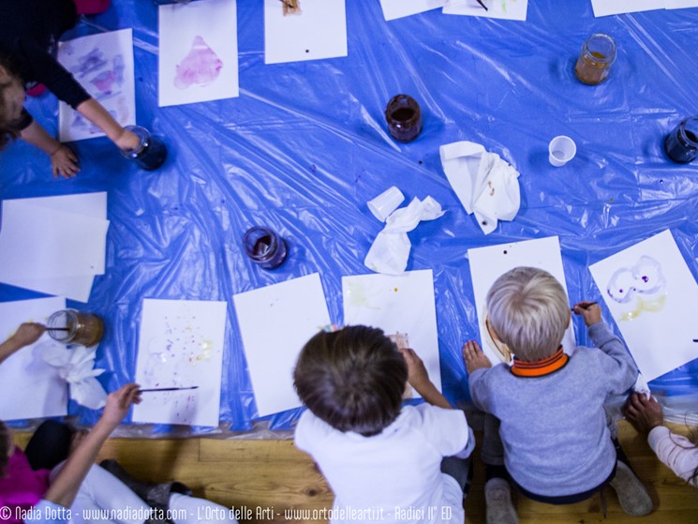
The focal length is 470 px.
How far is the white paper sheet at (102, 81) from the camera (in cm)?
135.6
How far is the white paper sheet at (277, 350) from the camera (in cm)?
118.2
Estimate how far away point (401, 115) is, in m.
1.205
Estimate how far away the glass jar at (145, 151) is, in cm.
126.3
